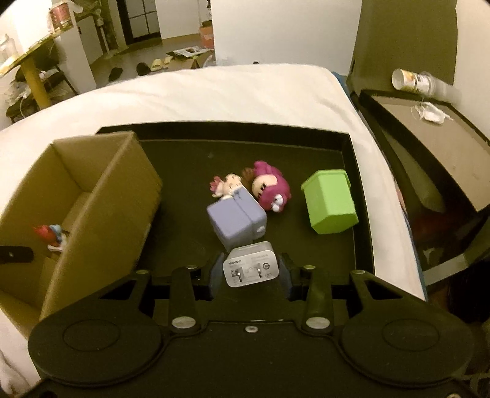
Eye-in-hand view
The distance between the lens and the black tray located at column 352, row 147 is 27.6 centimeters.
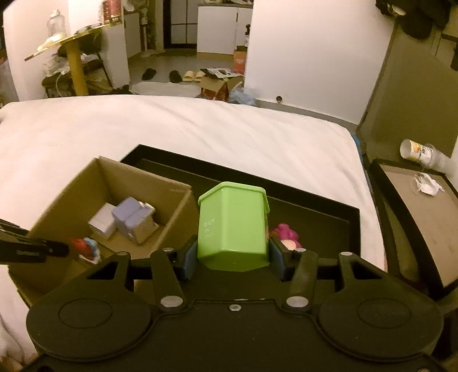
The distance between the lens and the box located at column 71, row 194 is 21.9 centimeters.
